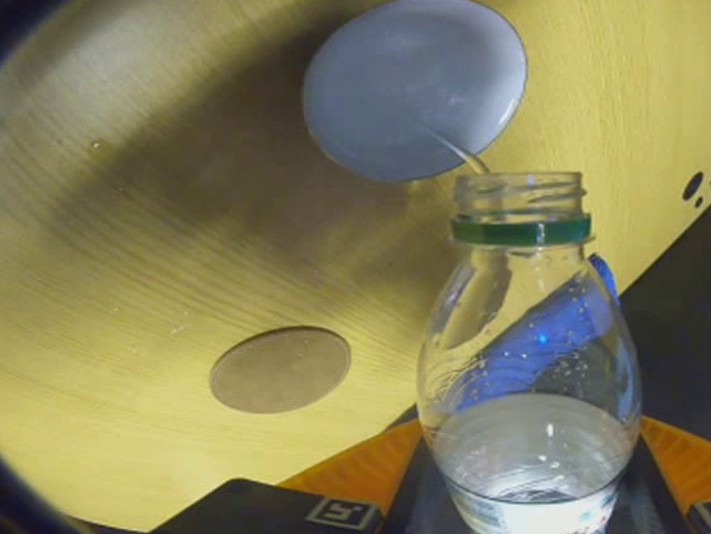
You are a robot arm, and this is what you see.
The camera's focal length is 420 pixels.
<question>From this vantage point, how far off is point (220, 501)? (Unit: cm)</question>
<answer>8</answer>
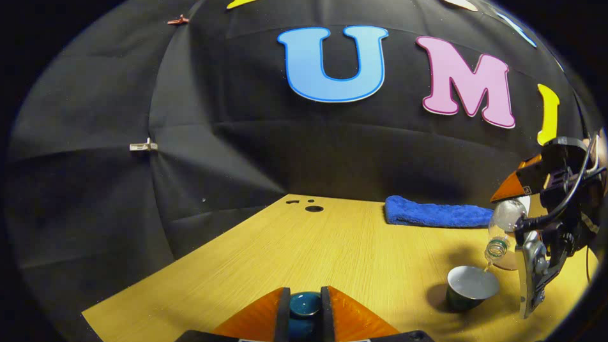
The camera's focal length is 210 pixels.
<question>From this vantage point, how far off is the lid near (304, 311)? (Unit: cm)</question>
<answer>10</answer>
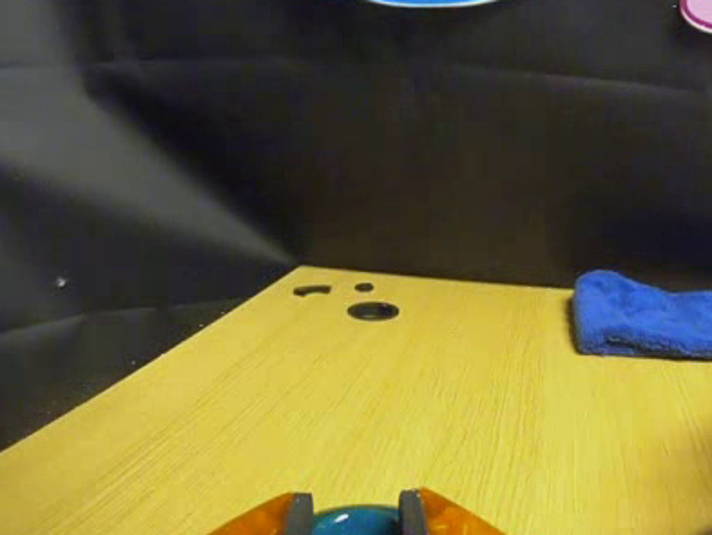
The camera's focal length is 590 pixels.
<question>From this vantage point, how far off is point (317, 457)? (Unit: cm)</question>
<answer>34</answer>
